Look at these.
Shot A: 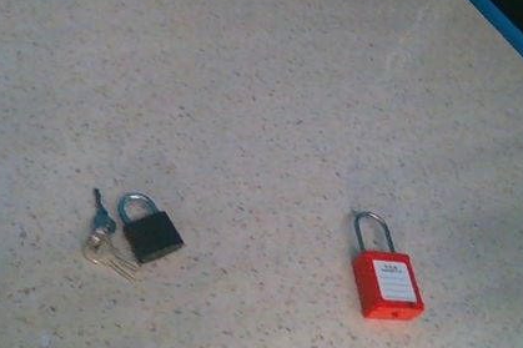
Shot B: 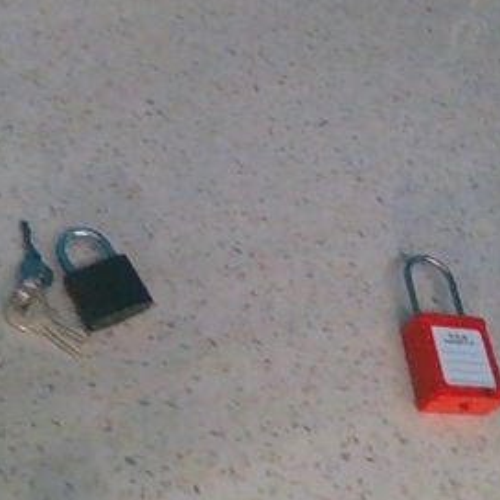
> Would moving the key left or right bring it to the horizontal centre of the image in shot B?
right
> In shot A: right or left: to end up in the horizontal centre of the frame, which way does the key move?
right
